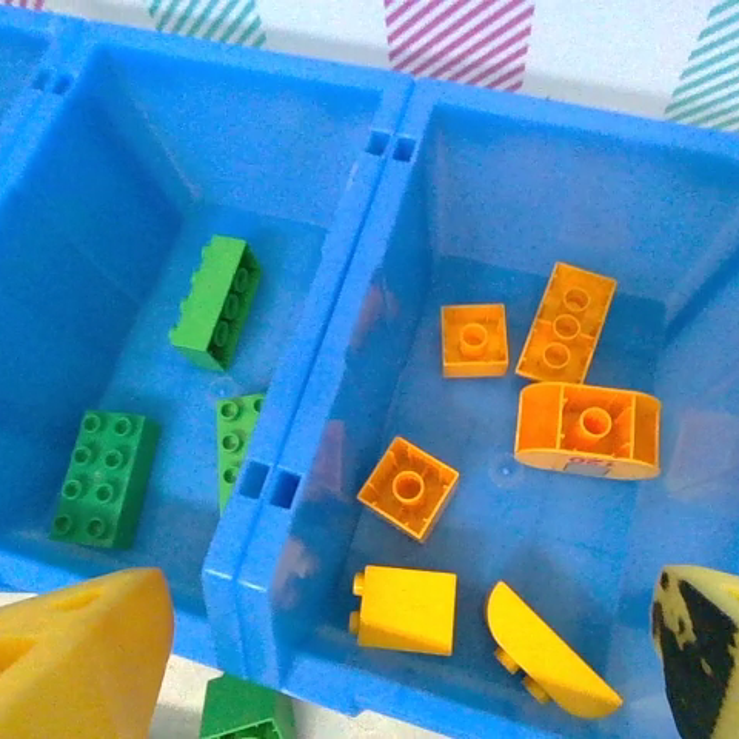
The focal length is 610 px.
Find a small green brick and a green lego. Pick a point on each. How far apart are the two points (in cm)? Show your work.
Small green brick: pixel (242, 708), depth ≈ 24.7 cm
Green lego: pixel (102, 496), depth ≈ 28.4 cm
Gap across the image ≈ 11.0 cm
Depth gap = 28.4 − 24.7 = 3.7 cm
Distance = √(gap across the image² + depth gap²) = √(11.0² + 3.7²) = 11.6 cm
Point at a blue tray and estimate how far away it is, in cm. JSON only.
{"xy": [502, 185], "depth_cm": 27.0}
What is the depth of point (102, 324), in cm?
31.2
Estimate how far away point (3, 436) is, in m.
0.264
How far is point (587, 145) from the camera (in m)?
0.236
